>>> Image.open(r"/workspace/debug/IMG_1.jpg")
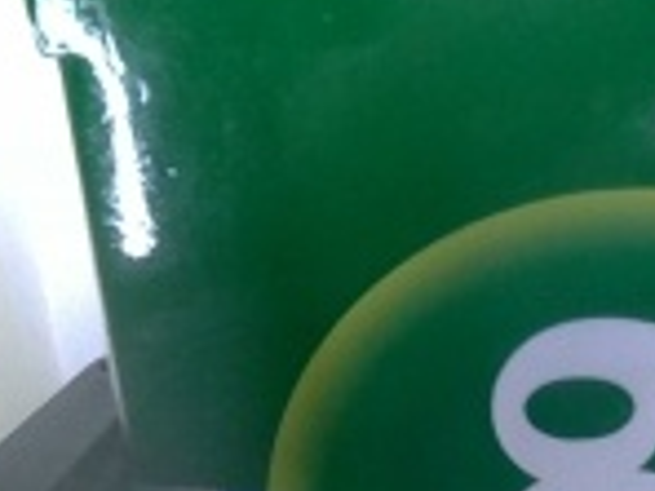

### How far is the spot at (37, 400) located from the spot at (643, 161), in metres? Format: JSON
{"value_m": 0.134}

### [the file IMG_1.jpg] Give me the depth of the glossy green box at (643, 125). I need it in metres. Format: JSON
{"value_m": 0.061}

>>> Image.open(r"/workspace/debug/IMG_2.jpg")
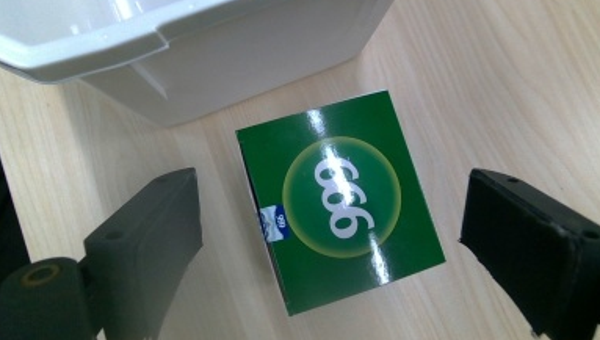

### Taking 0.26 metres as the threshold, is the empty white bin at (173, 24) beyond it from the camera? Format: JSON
{"value": false}

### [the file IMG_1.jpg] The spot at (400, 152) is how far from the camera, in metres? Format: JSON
{"value_m": 0.065}

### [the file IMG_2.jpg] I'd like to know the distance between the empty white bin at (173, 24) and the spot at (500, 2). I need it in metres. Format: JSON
{"value_m": 0.253}

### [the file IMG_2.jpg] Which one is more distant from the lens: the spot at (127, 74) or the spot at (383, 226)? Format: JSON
{"value": "spot at (383, 226)"}

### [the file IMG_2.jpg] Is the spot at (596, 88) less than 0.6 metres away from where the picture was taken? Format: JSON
{"value": true}

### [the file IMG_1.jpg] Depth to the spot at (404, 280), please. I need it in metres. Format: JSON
{"value_m": 0.068}

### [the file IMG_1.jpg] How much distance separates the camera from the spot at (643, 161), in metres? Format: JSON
{"value_m": 0.062}

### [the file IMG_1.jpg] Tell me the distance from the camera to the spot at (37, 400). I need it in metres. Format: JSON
{"value_m": 0.173}

